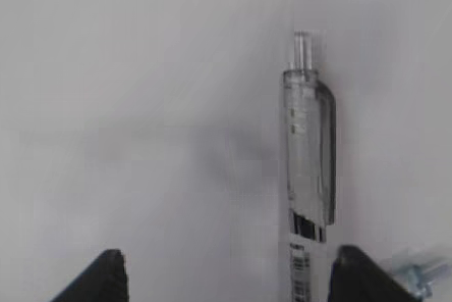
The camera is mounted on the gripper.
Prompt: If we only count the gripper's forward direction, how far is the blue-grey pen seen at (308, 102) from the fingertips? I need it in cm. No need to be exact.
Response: Around 4 cm forward.

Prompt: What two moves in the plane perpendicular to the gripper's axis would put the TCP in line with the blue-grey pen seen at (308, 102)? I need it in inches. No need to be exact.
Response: The sideways and vertical offset from the gripper's axis to the blue-grey pen seen at (308, 102) is 1 in right and 1 in up.

